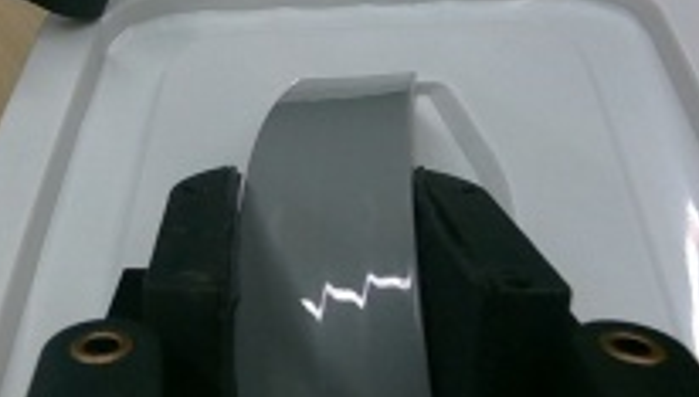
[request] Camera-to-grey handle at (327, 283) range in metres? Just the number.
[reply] 0.088
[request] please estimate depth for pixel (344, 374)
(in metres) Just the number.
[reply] 0.084
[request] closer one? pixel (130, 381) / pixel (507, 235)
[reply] pixel (130, 381)
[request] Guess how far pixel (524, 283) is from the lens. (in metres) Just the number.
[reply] 0.077
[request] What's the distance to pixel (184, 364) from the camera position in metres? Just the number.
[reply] 0.074
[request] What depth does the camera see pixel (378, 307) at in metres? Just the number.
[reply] 0.087
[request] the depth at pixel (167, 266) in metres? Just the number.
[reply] 0.077
